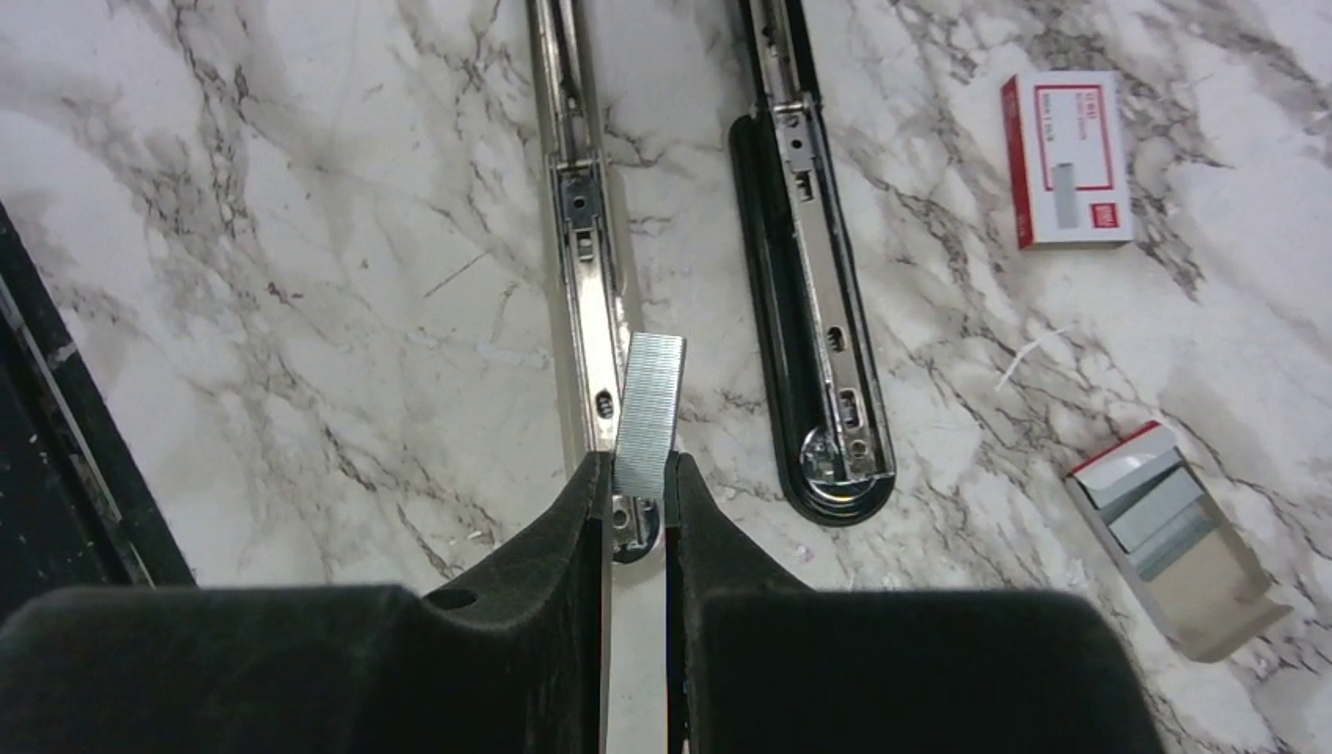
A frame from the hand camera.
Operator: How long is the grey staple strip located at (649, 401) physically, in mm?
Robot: 35
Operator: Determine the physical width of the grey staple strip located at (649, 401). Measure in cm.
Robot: 1.2
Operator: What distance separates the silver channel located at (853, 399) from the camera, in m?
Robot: 0.228
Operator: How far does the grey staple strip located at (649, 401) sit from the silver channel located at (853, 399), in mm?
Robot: 104
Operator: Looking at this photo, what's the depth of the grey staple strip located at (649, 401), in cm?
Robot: 14.7
